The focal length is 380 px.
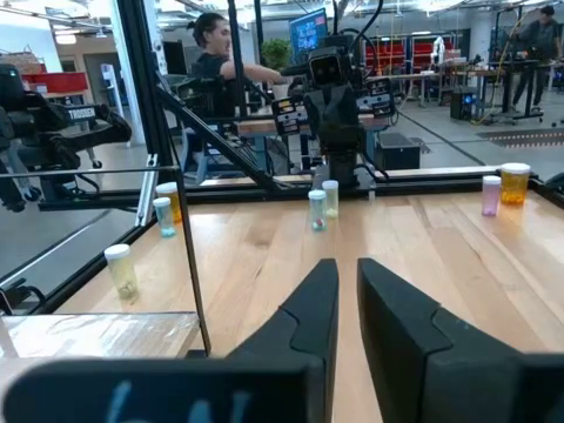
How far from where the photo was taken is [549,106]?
3.938 m

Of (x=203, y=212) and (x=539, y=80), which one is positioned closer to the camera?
(x=203, y=212)

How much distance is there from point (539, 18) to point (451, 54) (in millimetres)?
885

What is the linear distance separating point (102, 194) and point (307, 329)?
33.62 inches

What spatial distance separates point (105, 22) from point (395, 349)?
446.4 centimetres

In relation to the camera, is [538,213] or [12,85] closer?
[538,213]

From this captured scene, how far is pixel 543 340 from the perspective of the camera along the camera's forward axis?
32.6 centimetres

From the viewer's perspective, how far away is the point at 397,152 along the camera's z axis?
197.7cm

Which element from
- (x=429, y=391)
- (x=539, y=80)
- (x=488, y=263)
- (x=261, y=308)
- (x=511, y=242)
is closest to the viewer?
(x=429, y=391)

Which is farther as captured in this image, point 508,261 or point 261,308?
point 508,261

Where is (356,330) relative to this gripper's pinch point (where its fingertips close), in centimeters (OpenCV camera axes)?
(5.4, 10.0, 26.4)

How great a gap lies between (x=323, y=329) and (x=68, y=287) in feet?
1.748

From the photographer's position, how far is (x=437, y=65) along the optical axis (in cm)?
401.2

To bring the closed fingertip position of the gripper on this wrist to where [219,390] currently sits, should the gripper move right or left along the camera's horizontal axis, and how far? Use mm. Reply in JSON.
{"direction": "left", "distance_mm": 26}

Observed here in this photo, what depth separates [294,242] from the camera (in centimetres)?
57.9

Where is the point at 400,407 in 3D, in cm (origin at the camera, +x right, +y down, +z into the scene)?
(2.3, 3.9, 7.4)

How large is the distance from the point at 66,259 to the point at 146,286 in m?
0.192

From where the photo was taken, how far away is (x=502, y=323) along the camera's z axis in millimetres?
355

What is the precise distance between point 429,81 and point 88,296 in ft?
14.865

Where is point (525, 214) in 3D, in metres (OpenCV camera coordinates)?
(0.400, 0.005, 0.589)

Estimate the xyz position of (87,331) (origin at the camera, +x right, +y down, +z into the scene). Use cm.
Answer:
(-16.6, 10.4, 34.3)

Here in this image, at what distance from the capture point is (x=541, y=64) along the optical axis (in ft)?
12.148

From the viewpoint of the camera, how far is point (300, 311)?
0.072 metres

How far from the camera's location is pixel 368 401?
0.292m

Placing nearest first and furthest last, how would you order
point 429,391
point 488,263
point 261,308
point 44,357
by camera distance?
point 429,391, point 44,357, point 261,308, point 488,263

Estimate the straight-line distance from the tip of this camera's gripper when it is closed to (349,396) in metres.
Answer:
0.232

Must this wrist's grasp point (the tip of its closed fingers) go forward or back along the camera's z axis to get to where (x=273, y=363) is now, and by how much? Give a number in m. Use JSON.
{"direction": "back", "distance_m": 0.072}
